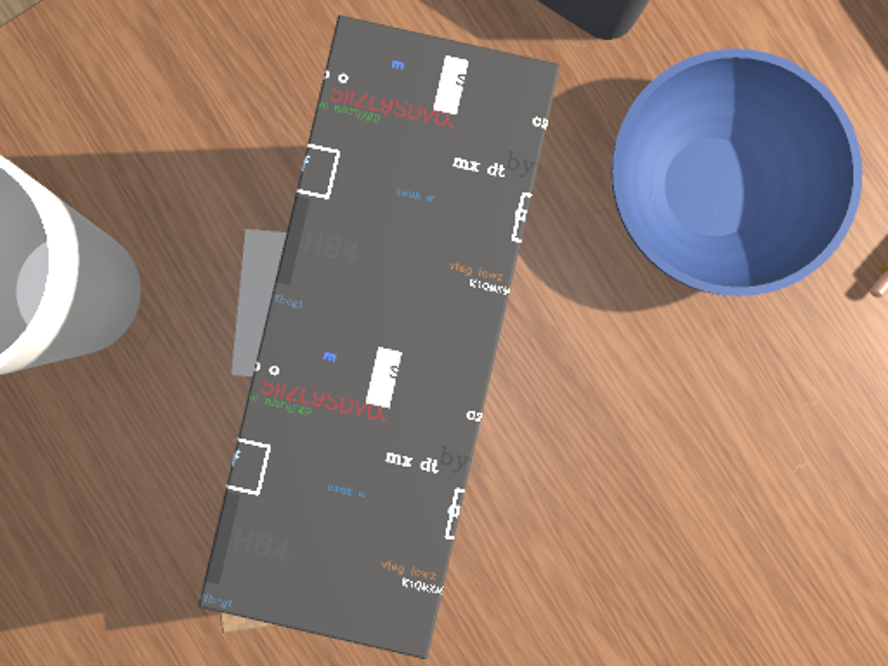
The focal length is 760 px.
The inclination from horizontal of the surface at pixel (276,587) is 0 deg.
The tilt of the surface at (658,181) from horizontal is 26 deg.
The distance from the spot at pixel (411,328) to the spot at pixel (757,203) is 19 centimetres.
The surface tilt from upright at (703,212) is 90 deg.
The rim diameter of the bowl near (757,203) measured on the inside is 9 centimetres.
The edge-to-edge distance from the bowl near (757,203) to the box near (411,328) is 3 centimetres.
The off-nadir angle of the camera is 2 deg.
